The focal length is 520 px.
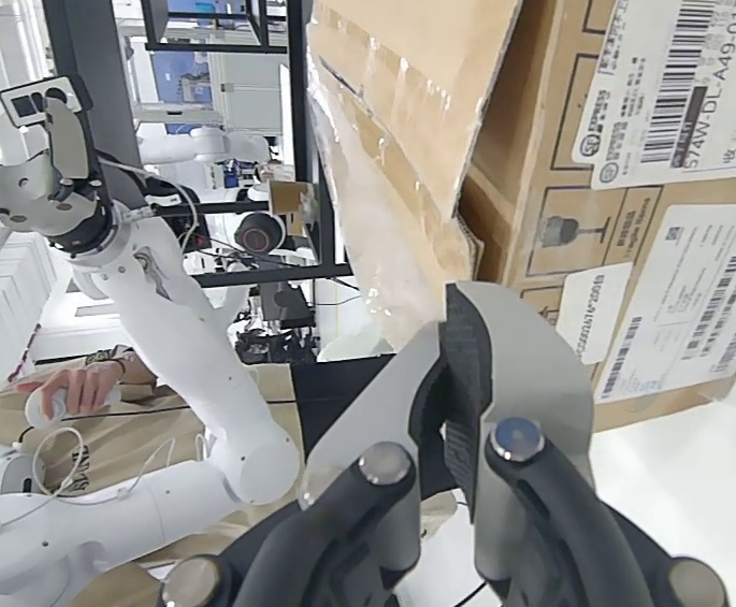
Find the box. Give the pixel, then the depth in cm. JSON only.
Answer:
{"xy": [655, 51], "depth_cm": 13.3}

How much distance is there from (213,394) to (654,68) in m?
0.608

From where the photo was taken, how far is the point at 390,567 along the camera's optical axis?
8.7 cm

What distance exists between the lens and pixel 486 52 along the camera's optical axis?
0.141m

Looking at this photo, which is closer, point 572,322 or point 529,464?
point 529,464

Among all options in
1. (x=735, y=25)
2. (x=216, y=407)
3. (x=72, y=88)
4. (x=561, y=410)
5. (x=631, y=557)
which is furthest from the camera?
(x=216, y=407)

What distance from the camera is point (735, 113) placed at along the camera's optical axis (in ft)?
0.491

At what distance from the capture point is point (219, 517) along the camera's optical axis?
67.7 centimetres

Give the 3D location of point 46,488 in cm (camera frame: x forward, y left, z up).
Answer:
(98.2, 54.2, -32.0)

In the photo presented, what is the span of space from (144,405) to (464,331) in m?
1.025

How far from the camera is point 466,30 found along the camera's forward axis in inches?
5.97

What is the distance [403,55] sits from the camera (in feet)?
0.678

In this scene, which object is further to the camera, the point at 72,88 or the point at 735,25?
the point at 72,88

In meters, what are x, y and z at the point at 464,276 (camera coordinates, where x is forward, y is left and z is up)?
(0.177, -0.032, 0.007)

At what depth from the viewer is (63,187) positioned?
1.503 ft

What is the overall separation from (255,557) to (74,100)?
532mm

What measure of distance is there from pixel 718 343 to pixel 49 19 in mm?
809

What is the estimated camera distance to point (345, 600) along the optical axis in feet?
0.255
